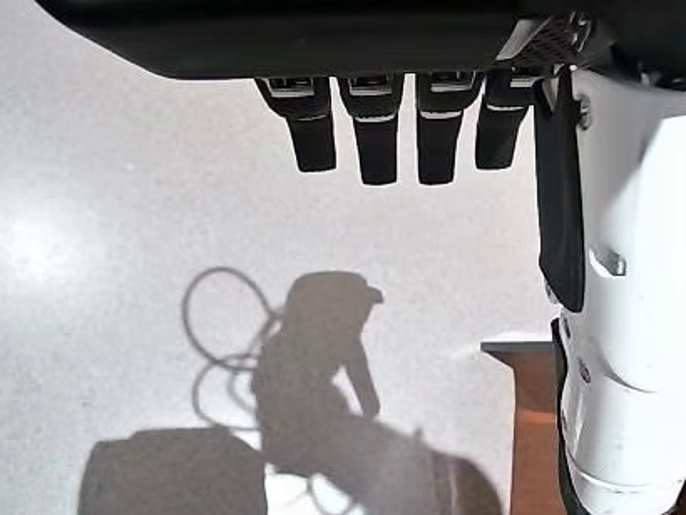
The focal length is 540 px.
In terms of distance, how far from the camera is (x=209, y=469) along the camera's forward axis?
21.44 inches

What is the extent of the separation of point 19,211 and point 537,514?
2.037ft

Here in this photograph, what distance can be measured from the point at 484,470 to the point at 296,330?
0.245 m

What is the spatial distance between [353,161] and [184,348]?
11.09 inches

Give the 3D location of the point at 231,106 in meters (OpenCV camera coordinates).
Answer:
(-0.134, -0.184, 0.665)

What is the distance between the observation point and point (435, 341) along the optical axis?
60.6 centimetres

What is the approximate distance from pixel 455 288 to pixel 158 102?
16.25 inches

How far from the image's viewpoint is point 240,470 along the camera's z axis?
0.547 meters

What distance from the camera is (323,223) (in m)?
0.634

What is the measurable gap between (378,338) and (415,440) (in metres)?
0.111

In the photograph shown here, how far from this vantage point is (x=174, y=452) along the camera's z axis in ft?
1.793

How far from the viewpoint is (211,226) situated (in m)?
0.618

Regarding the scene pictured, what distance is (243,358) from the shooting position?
57.9 cm

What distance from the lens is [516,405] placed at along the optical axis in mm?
593

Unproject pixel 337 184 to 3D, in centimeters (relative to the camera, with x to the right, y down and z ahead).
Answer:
(-0.7, -8.8, 65.0)

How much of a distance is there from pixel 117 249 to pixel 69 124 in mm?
161

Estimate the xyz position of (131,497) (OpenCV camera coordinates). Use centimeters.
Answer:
(-18.8, 21.5, 53.2)

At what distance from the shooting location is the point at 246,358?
57.9cm
